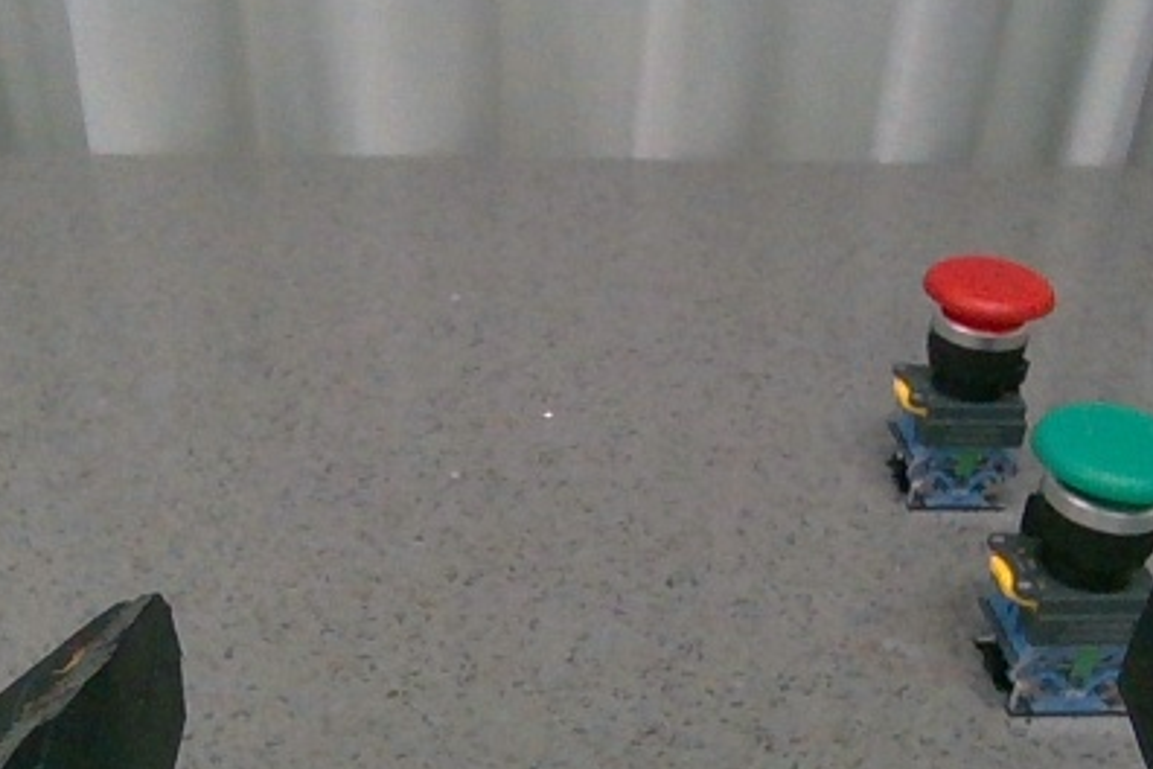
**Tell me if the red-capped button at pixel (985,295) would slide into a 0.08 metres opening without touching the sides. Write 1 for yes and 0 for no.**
1

